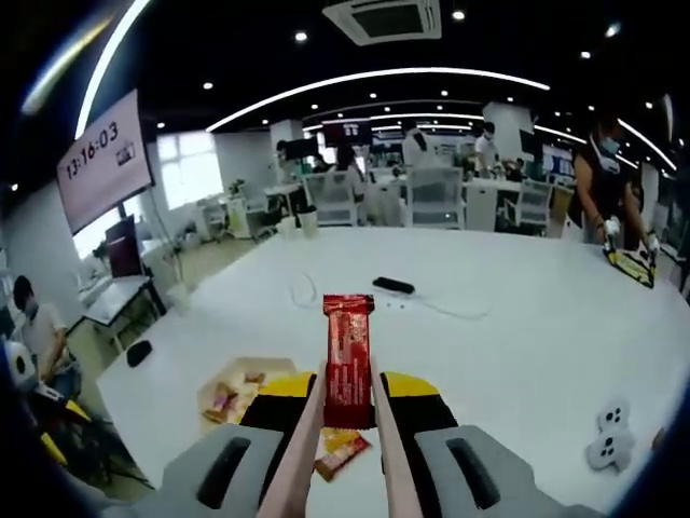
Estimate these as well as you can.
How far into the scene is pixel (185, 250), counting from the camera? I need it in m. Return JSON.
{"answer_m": 3.772}
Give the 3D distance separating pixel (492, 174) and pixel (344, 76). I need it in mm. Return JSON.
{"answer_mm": 2874}
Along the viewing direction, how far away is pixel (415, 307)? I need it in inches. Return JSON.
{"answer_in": 20.3}
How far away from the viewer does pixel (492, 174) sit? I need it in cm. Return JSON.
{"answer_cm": 294.0}
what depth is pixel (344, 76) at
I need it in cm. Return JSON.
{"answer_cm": 273.6}
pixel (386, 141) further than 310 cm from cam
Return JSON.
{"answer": true}
